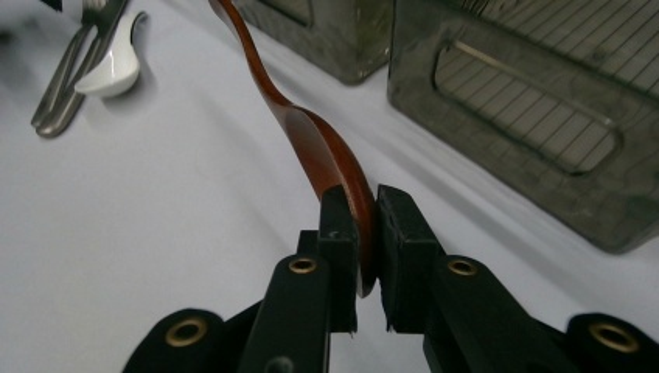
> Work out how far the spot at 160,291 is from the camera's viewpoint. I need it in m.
0.168
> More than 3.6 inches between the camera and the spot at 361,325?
Yes.
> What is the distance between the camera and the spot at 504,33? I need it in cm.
12.9
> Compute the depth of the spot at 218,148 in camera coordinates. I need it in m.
0.216
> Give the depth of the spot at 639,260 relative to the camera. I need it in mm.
154
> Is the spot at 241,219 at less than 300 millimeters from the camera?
Yes.
